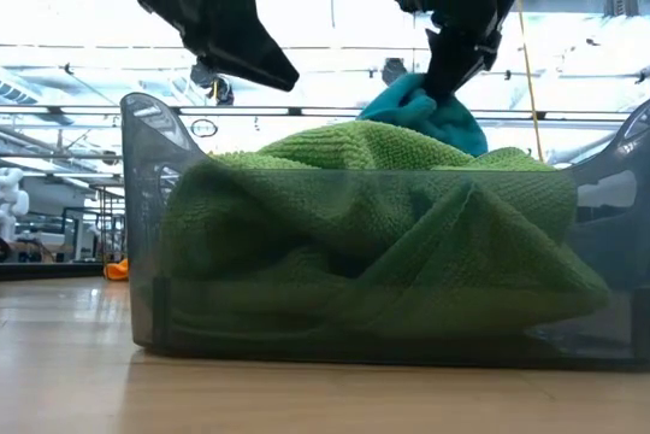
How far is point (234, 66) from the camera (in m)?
0.378
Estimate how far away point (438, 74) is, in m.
0.382
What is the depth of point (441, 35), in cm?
35.5
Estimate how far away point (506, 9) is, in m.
0.354
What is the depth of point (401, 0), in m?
0.394
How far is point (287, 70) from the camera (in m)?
0.349
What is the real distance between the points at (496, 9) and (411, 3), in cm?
13.3
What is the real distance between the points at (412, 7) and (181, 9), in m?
0.247
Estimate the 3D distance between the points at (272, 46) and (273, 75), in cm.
2.4
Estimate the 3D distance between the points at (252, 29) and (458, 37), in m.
0.180
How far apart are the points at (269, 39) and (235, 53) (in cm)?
3.2
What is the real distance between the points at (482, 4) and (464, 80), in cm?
10.7
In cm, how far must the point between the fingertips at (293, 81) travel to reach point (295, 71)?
2.1
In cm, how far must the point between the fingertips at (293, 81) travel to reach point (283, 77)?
2.4
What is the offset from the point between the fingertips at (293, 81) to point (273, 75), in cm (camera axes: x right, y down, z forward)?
-1.4, 0.2, -2.3
